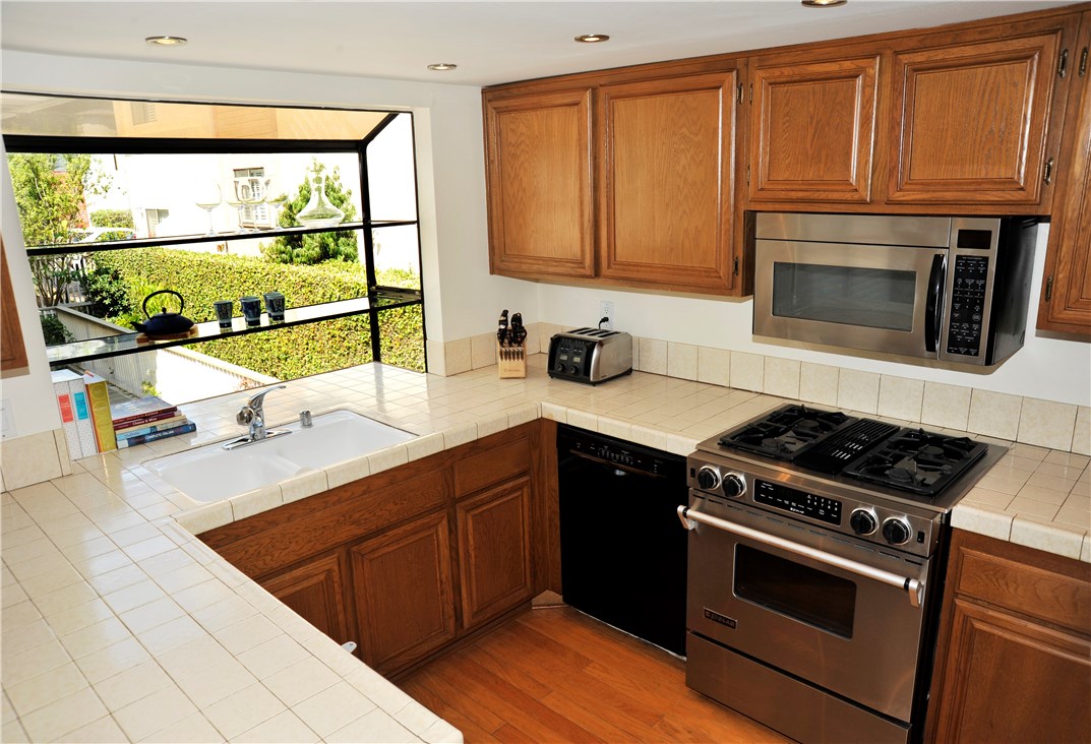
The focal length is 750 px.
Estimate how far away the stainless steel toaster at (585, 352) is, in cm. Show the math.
Endpoints: (547, 354), (633, 358)
Real span ≈ 36.5 cm
Span in pixels = √((633 - 547)² + (358 - 354)²) = 86 px
Distance from the camera = focal length × real span / span in pixels = 750 × 36.5 / 86 = 318.3 cm
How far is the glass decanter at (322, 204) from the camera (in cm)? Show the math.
Endpoints: (296, 216), (344, 215)
Real span ≈ 20.3 cm
Span in pixels = √((344 - 296)² + (216 - 215)²) = 48 px
Distance from the camera = focal length × real span / span in pixels = 750 × 20.3 / 48 = 317.2 cm
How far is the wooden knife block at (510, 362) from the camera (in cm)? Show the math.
Endpoints: (512, 345), (512, 379)
Real span ≈ 14.6 cm
Span in pixels = 379 - 345 = 34 px
Distance from the camera = focal length × real span / span in pixels = 750 × 14.6 / 34 = 322.1 cm
